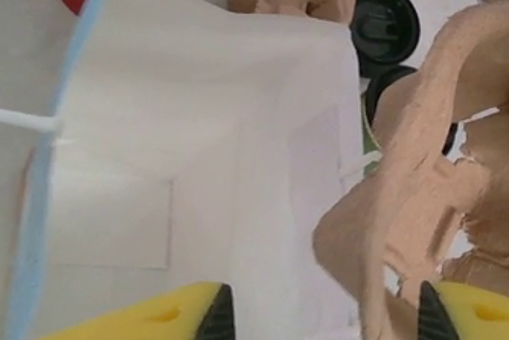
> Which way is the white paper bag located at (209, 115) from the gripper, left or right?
left
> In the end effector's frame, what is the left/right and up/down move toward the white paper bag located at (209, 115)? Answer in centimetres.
left by 6.6 cm / down by 9.7 cm
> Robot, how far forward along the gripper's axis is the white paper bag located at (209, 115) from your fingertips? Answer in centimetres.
24.2 cm
